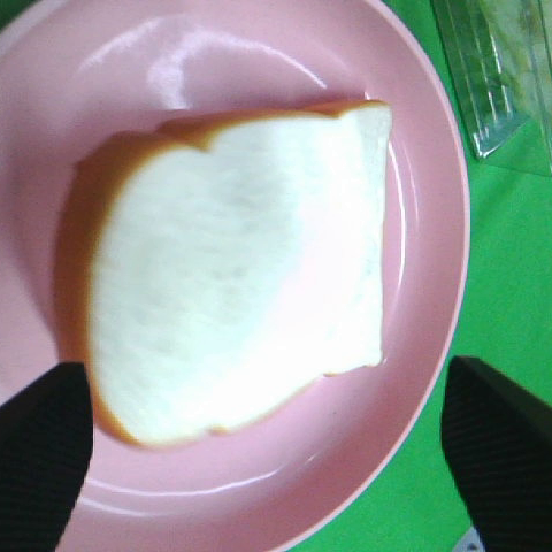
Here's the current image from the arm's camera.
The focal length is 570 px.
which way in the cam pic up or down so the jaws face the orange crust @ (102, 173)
Up
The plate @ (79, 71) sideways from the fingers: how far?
5.0 cm left
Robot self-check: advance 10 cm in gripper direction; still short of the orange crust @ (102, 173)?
No
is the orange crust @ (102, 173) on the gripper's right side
No
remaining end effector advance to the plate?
6.2 cm
